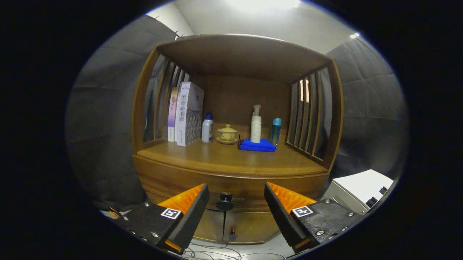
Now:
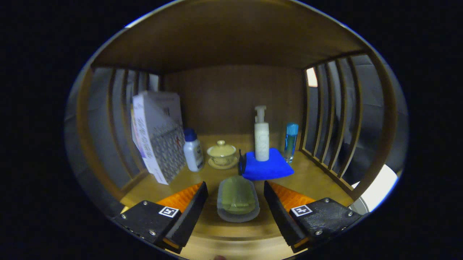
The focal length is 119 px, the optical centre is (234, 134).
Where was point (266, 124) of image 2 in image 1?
[259, 117]
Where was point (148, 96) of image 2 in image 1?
[191, 84]
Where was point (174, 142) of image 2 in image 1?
[196, 120]
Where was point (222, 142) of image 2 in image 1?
[229, 125]
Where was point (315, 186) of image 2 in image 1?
[293, 157]
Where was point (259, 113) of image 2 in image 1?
[256, 109]
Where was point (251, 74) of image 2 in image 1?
[254, 85]
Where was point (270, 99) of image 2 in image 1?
[264, 103]
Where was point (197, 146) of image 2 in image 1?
[211, 124]
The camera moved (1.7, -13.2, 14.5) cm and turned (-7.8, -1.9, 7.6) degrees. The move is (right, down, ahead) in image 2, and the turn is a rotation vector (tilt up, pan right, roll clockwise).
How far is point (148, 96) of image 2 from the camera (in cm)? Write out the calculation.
In image 1: (191, 84)
Lens distortion: too large to triangulate
Depth by eye ≈ 18.2 cm
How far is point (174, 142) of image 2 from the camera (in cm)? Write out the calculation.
In image 1: (196, 120)
Lens distortion: too large to triangulate
Depth by eye ≈ 29.9 cm
